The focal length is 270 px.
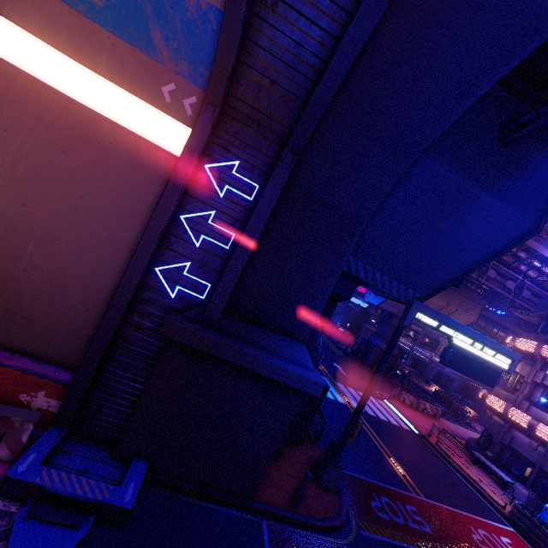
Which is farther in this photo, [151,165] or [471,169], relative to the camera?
[471,169]

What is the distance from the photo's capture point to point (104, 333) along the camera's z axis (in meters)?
6.64

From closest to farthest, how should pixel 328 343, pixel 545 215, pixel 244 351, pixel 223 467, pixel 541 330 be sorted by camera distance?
pixel 244 351
pixel 223 467
pixel 545 215
pixel 541 330
pixel 328 343

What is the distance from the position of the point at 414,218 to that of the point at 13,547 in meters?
11.8

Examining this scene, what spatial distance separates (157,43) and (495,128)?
9060mm

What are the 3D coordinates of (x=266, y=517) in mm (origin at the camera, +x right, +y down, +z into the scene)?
(-201, 6713, 7551)

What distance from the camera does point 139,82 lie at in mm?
6434

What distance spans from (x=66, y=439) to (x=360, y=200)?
31.6 ft

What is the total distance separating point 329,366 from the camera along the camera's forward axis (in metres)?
26.6

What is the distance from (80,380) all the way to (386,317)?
113 ft

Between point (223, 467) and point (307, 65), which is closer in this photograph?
point (307, 65)

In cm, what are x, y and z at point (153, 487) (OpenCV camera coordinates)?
(-301, 535, 686)

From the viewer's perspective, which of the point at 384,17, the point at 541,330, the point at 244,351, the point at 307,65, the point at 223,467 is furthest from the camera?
the point at 541,330

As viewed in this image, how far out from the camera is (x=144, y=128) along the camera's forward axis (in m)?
7.27

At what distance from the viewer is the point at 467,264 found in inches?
383

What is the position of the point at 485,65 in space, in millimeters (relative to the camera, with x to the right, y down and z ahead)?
(3888, -3825, 5027)

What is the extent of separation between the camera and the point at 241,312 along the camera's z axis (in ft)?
24.4

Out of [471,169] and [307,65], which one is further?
[471,169]

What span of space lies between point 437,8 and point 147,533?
11.4m

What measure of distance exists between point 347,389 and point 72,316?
2051 centimetres

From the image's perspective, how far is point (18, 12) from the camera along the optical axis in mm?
5750

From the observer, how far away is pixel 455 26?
4727 mm

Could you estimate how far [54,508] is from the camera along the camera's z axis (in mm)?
5344
